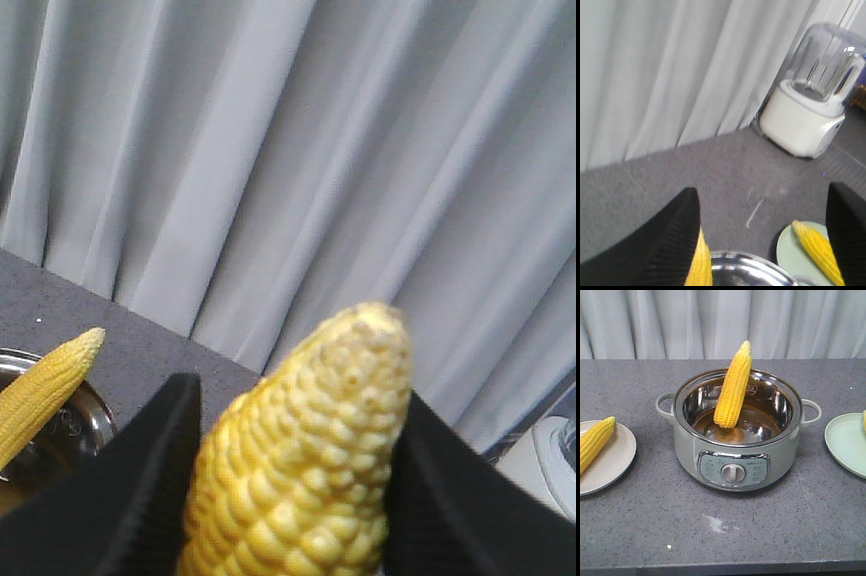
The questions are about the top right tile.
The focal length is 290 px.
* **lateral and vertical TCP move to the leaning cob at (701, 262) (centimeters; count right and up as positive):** [-6, -16]
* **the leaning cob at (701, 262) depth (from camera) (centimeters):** 29
